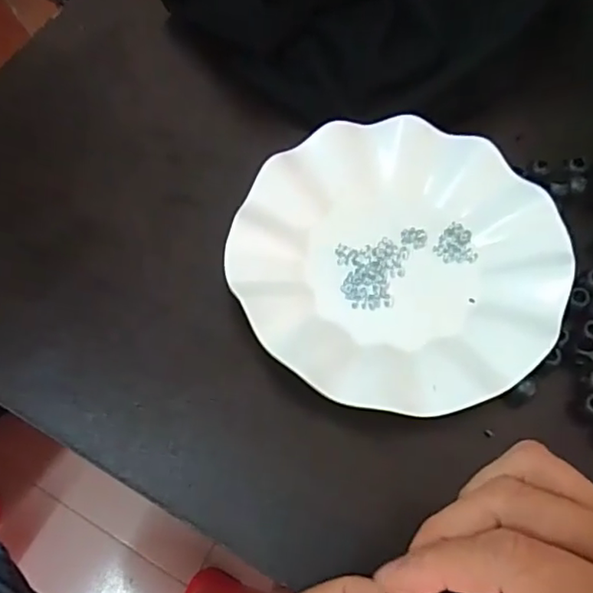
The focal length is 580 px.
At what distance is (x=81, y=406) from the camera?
31.4 centimetres

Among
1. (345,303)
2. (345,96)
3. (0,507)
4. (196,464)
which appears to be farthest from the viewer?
(0,507)

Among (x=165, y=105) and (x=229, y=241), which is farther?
(x=165, y=105)

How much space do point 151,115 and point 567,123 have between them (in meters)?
0.279

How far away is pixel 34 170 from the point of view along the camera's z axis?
377mm

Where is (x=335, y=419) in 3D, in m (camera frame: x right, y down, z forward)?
(0.021, 0.068, 0.322)

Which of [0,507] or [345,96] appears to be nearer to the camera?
[345,96]

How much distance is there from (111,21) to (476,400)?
37.9 cm

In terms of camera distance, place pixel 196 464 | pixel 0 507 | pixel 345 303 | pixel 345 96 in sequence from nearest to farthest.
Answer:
1. pixel 196 464
2. pixel 345 303
3. pixel 345 96
4. pixel 0 507

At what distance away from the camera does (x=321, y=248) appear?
354mm

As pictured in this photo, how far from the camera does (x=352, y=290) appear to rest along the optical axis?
344 mm

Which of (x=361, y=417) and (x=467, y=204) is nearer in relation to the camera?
(x=361, y=417)

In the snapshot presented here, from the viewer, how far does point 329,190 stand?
36.3cm

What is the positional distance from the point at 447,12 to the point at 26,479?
3.120ft

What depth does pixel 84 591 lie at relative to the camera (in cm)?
96.3

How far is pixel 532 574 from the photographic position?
18.0cm

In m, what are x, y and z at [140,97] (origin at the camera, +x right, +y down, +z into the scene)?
(-0.110, -0.140, 0.406)

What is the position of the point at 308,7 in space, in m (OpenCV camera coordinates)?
(0.007, -0.189, 0.385)

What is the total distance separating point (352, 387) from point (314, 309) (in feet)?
0.175

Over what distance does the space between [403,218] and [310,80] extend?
0.115 meters

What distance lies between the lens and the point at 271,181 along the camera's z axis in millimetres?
356

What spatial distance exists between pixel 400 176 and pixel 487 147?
0.055 meters

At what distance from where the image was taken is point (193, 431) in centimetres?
31.5
